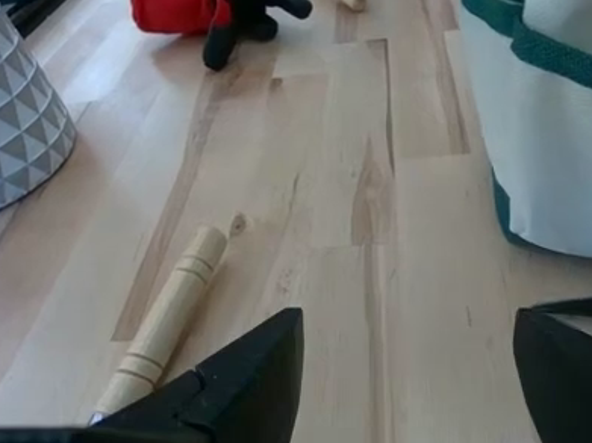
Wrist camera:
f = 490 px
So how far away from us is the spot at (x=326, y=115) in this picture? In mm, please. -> Approximately 325 millimetres.
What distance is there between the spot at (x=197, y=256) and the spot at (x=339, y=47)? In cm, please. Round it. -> It's about 23 centimetres.
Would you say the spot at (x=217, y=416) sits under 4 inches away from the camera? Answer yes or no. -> yes
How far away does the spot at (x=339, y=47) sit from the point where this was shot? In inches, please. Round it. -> Somewhere near 15 inches.
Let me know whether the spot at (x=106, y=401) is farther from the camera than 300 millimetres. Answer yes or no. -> no
